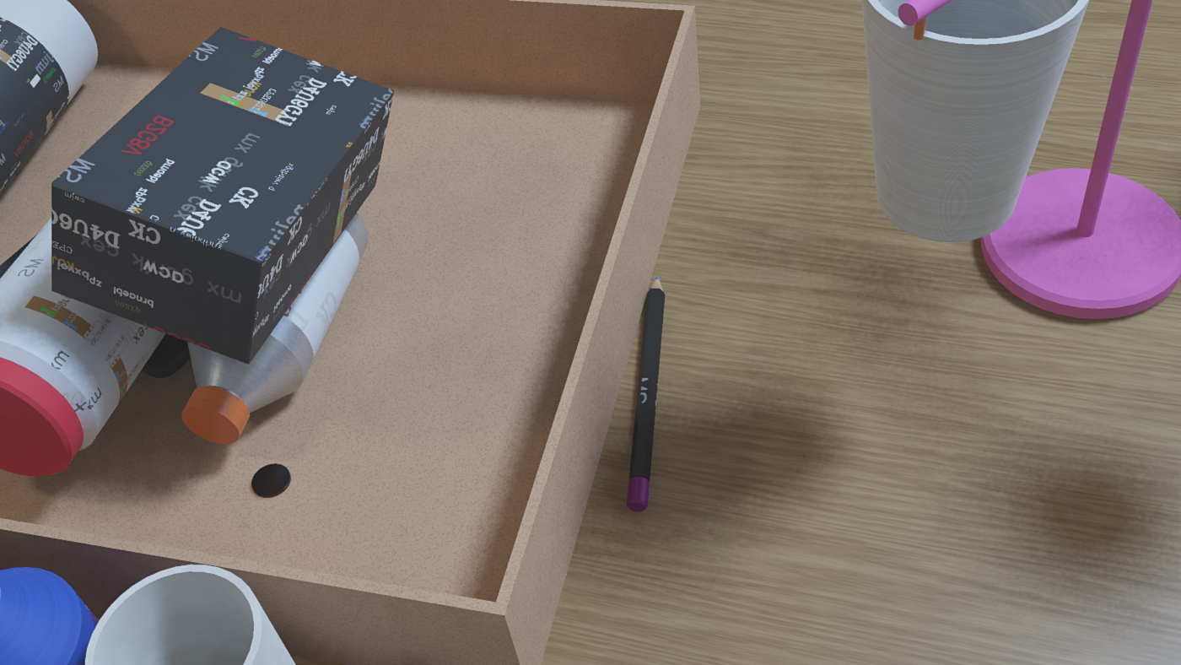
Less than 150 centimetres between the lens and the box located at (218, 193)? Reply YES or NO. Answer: YES
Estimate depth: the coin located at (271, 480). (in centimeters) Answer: 66.8
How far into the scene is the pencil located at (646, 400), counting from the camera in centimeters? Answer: 67.0
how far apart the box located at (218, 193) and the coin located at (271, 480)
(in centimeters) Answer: 15.5
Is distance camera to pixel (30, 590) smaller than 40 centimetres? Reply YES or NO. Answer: NO
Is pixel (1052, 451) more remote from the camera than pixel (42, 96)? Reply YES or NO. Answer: NO
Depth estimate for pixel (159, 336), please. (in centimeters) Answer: 69.2
